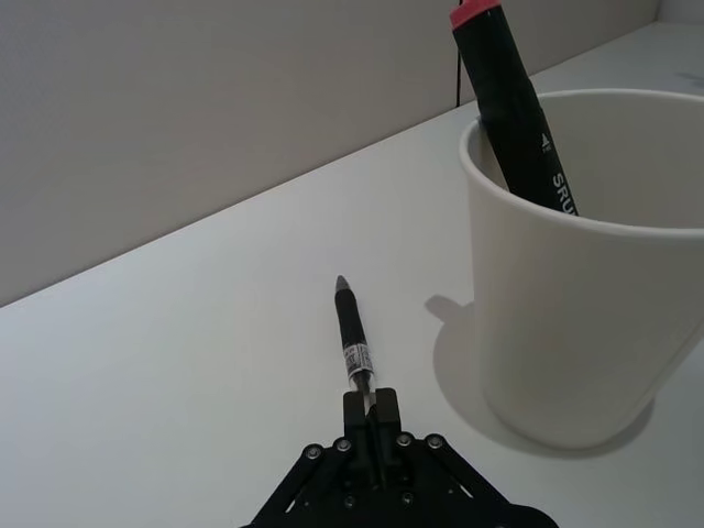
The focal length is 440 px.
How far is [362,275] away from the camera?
278 mm

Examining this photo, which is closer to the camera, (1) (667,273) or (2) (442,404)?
(1) (667,273)

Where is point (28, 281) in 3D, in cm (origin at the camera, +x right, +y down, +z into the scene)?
(-22.1, 1.6, 29.1)

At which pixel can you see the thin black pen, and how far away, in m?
[352,334], 0.224 m

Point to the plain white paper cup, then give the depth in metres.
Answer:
(571,330), 0.122 metres

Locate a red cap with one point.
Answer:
(476, 11)

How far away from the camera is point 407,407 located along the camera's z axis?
0.204 m

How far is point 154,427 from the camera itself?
0.210 m

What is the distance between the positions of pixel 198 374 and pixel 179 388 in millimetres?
11

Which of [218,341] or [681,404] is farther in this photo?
[218,341]

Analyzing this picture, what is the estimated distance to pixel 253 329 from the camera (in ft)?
0.826

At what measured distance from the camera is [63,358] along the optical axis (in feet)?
0.810

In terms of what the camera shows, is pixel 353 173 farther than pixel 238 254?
Yes

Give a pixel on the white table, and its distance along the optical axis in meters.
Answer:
(164, 419), 0.212 meters

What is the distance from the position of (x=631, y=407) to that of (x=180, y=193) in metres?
0.308

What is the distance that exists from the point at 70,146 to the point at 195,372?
16.7cm

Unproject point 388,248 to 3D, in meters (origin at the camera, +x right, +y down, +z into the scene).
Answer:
(0.024, -0.006, 0.297)

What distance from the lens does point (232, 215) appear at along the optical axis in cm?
34.3

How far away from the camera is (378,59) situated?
1.239ft

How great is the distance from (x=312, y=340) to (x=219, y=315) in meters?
0.063

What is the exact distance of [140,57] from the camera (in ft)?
0.892
